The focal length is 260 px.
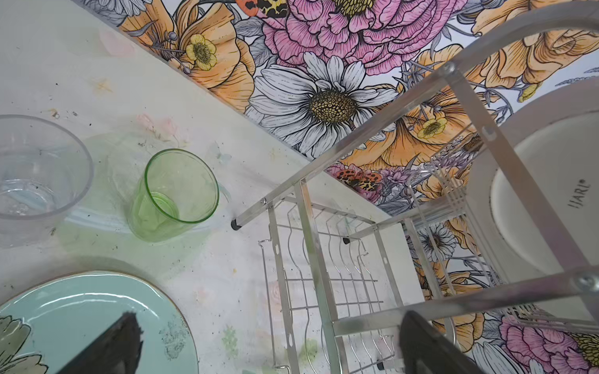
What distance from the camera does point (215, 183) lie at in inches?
11.95

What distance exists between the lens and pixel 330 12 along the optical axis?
1.462 ft

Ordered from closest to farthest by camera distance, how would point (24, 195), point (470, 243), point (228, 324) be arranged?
point (24, 195)
point (228, 324)
point (470, 243)

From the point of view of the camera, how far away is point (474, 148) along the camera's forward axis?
730 mm

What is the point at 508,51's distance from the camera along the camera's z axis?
535mm

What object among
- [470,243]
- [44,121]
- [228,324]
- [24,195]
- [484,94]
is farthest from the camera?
[470,243]

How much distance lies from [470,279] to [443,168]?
313 mm

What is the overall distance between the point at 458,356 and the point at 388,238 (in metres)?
0.775

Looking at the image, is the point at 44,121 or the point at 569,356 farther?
the point at 569,356

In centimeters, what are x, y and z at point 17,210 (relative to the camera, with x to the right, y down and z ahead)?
(-26.8, 2.1, 22.5)

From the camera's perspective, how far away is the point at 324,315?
26.6 centimetres

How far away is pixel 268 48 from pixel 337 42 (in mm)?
127

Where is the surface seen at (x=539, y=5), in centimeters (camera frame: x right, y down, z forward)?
(39.5, -28.2, 47.7)

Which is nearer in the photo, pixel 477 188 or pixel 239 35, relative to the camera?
pixel 477 188

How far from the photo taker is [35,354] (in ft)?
0.653

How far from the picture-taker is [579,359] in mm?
642

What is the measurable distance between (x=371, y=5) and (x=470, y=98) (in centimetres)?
30.8

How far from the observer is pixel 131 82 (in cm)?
37.9

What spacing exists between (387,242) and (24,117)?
31.31 inches

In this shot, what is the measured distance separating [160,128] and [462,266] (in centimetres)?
88.7

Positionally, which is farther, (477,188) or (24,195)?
(477,188)

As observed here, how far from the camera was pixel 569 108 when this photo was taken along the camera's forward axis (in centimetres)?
25.2

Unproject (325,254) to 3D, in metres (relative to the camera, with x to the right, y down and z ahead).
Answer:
(0.049, 0.128, 0.557)
